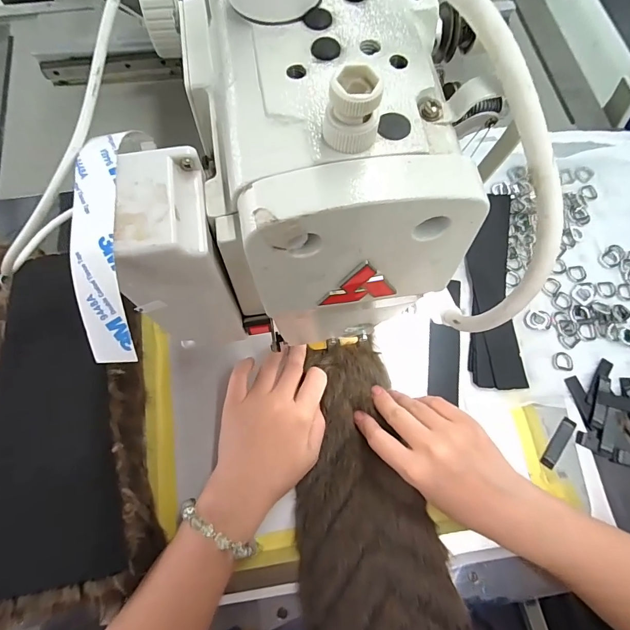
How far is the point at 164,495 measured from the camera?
329 millimetres

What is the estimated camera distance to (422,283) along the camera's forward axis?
19.1 cm

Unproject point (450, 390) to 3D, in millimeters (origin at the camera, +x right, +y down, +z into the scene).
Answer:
(129, 73, 376)

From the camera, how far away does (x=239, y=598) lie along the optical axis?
312 millimetres

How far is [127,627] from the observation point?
0.26m

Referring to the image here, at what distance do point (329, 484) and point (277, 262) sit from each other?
0.24m

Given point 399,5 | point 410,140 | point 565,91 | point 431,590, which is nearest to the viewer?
point 410,140

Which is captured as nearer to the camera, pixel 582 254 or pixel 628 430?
pixel 628 430

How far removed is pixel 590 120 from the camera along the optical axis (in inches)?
20.81

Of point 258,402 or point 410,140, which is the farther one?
point 258,402

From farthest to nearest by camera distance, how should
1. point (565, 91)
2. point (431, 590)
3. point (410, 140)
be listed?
1. point (565, 91)
2. point (431, 590)
3. point (410, 140)

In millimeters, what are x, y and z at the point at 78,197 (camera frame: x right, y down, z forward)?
(-88, -44, 142)

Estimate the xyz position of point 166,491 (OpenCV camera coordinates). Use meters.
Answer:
(-0.129, 0.154, 0.331)

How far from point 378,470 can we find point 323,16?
0.993 ft

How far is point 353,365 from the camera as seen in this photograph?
1.190 ft

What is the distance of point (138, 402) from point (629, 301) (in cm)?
49.2

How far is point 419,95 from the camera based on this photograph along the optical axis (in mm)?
150

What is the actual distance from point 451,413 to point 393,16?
26.1cm

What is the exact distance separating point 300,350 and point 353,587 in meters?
0.20

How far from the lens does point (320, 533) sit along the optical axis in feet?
1.03

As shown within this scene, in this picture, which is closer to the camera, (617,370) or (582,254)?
(617,370)

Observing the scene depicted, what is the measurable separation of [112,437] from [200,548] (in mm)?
106

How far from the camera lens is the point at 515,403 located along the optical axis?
0.37 metres
